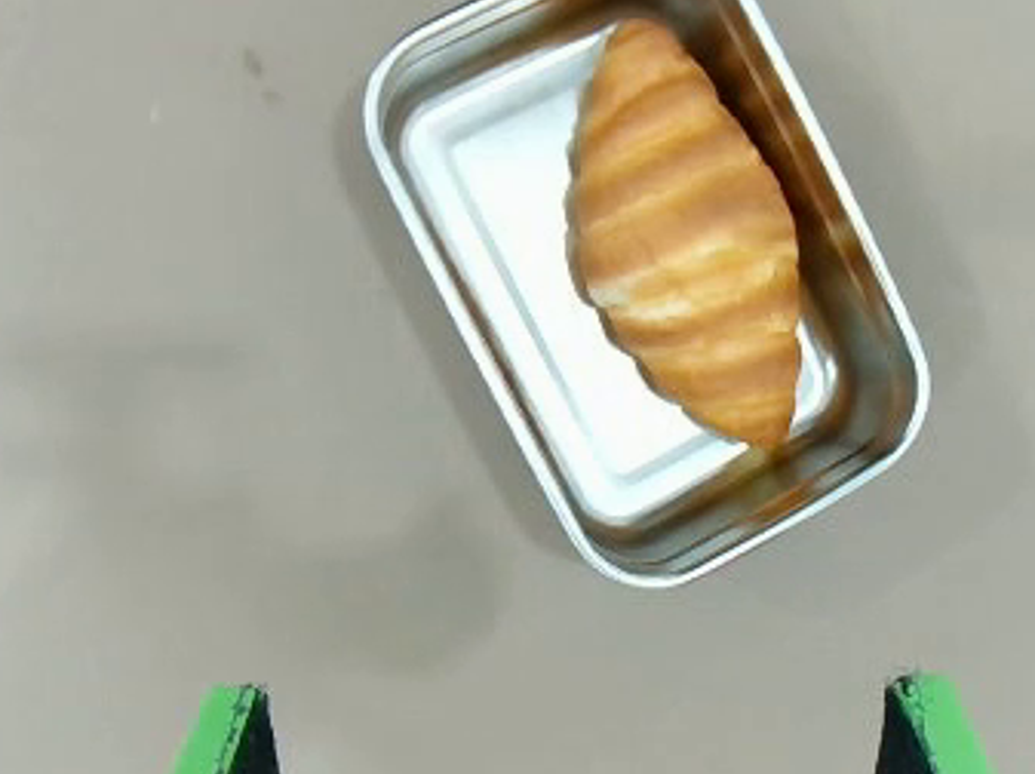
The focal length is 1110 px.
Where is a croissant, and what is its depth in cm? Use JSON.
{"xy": [683, 231], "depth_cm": 33.9}
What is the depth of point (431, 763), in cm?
38.1
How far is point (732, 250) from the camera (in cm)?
33.9
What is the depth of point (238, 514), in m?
0.367
